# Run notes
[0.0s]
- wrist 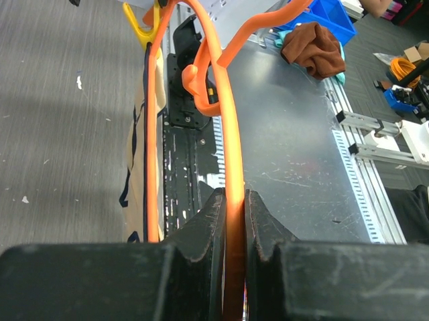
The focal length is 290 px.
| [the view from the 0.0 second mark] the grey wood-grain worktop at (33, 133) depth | 0.467 metres |
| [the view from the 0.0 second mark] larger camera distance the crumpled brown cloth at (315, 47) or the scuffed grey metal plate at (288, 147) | the crumpled brown cloth |
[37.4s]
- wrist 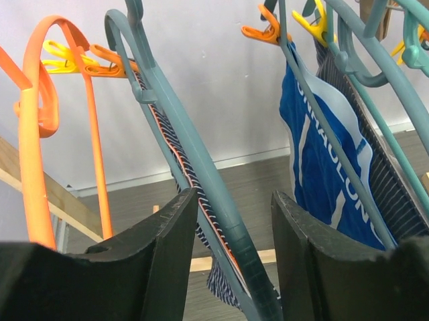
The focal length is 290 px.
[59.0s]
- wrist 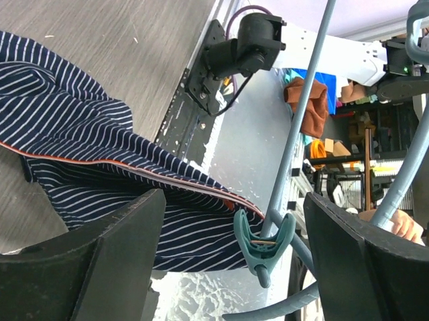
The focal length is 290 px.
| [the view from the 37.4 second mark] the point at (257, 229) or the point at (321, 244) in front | the point at (321, 244) |
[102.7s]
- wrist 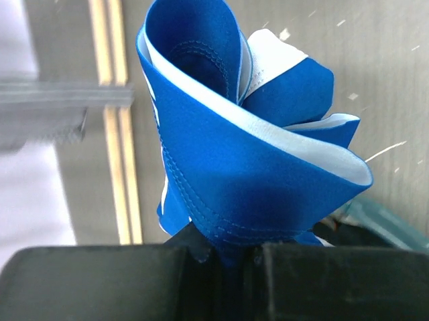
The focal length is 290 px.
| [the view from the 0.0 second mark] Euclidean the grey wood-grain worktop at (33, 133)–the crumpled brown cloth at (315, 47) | 0.729 metres |
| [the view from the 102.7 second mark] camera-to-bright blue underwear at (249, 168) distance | 0.076 metres |
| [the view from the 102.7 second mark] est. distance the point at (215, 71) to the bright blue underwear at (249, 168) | 0.053 metres |
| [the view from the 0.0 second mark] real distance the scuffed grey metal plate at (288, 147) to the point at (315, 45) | 0.357 metres |
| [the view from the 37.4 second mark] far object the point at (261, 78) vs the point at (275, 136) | the point at (275, 136) |
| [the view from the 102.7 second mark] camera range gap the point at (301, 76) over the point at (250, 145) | 0.050 metres |
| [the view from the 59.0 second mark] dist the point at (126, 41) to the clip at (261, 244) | 0.357 metres |
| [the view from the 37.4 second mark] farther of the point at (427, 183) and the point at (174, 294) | the point at (427, 183) |
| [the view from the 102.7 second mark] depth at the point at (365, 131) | 0.308 metres |
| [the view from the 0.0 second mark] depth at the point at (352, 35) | 0.983 metres |
